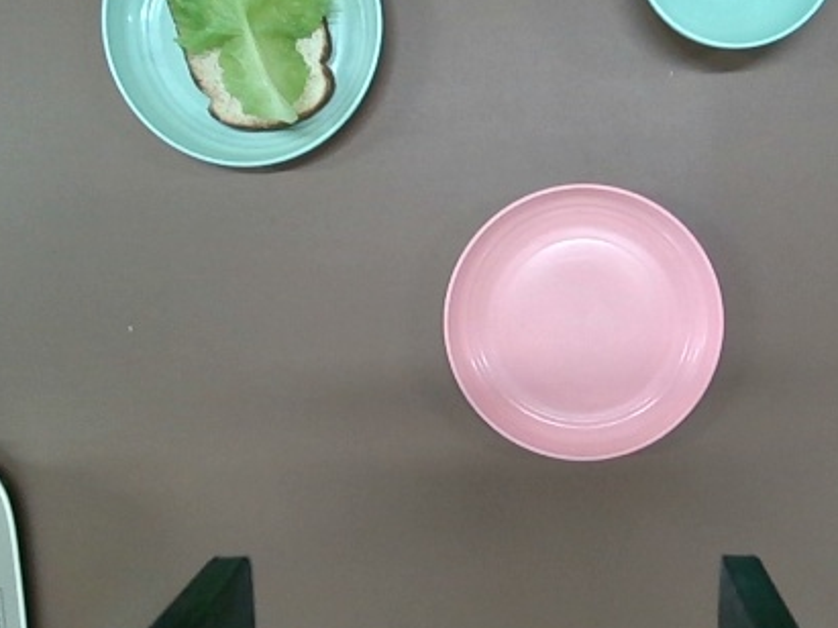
Prompt: gripper has to go left to reach the pink plate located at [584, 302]? Yes or no?
Response: no

Prompt: How much up or down, in tool terms, separates the jaws' aim from the pink plate?
Response: 0.006 meters up

Prompt: If we only count the gripper's forward direction, how far is the pink plate from the fingertips?
Response: approximately 0.421 meters

